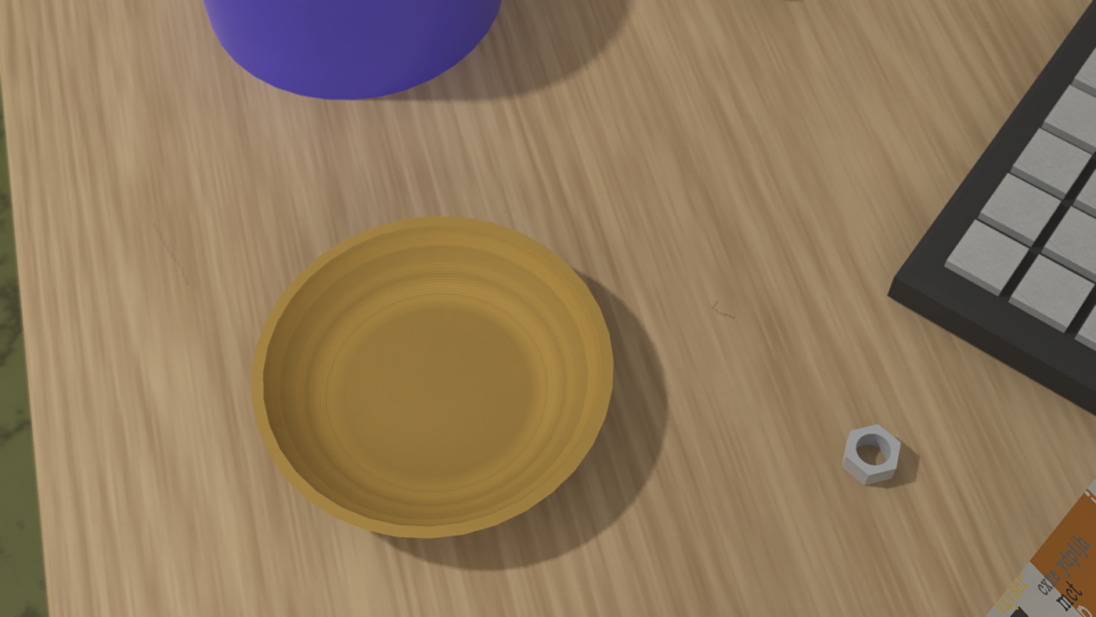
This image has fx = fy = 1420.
Who is nearer to the camera, the bowl at pixel (432, 377) or the surface at (1007, 615)? Answer: the surface at (1007, 615)
How far is the nut at pixel (877, 441) from me, looking through this camera in inches? Answer: approx. 14.4in
Give me the depth of the surface at (345, 526). (in inches) Answer: approx. 14.2in
Not the pixel distance, the real one: how far is the nut at pixel (877, 441) from the bowl at pixel (432, 377) in inches? Answer: approx. 4.6in
How far off is the surface at (283, 333) from whoever took this picture in inches? Answer: approx. 14.7in
